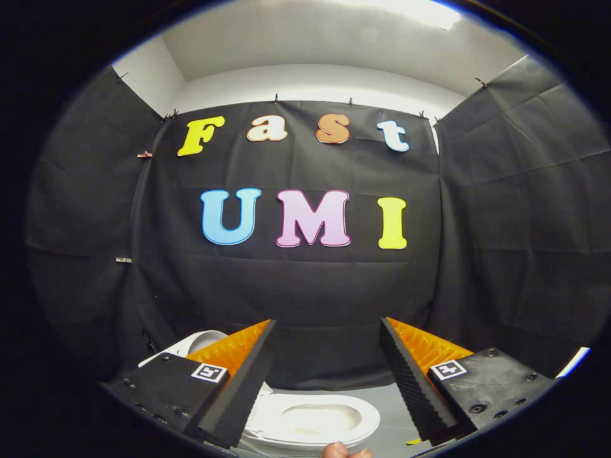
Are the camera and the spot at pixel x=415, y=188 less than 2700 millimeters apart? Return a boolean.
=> True
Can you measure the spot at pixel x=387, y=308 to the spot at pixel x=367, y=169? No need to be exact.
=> 886 millimeters.
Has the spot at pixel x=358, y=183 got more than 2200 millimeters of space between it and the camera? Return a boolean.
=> False
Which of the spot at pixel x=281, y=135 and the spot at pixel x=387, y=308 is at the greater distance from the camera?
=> The spot at pixel x=281, y=135.
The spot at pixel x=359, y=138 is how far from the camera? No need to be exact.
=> 1125 millimeters.
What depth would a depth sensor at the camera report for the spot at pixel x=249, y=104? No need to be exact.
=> 1157 millimeters.
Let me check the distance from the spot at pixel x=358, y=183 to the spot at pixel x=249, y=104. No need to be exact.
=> 991 millimeters.
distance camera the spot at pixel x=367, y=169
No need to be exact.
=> 1093 millimeters.
